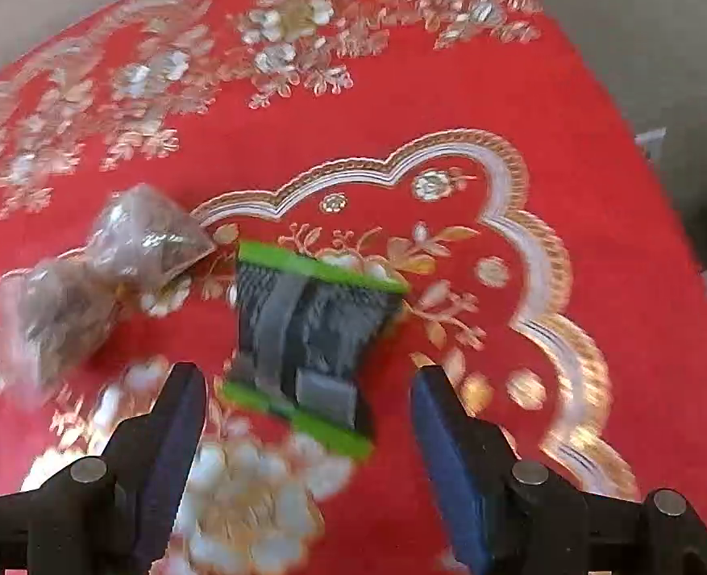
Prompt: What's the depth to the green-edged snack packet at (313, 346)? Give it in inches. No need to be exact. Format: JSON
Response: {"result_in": 6}

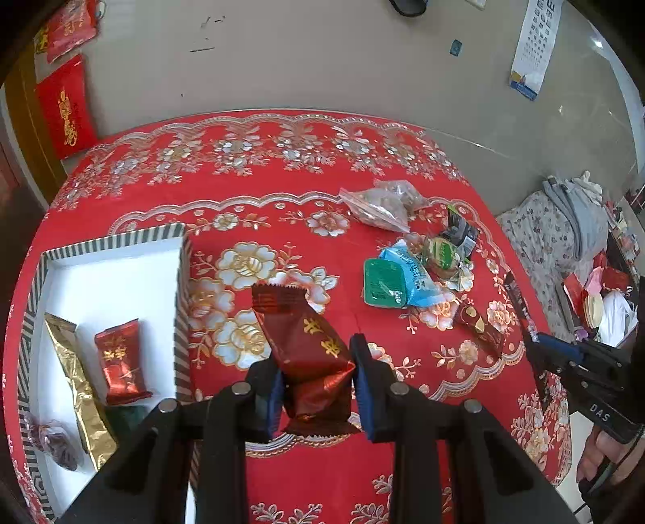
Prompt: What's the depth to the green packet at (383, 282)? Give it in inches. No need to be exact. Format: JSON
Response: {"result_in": 9}

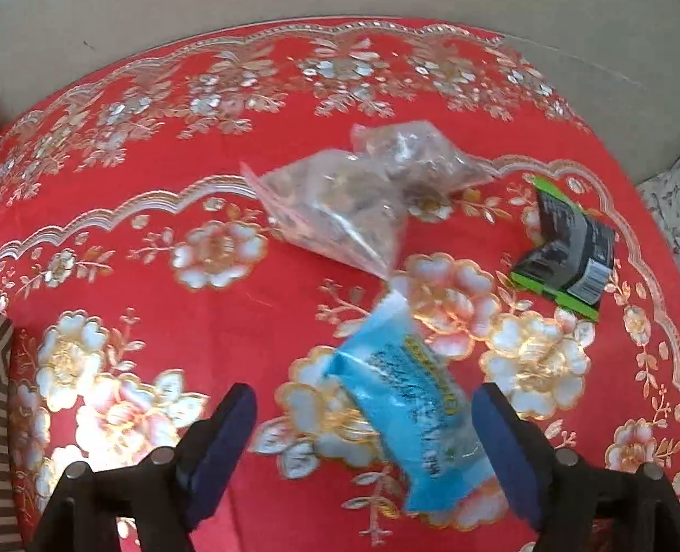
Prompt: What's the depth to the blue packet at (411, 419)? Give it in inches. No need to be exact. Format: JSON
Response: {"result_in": 4}

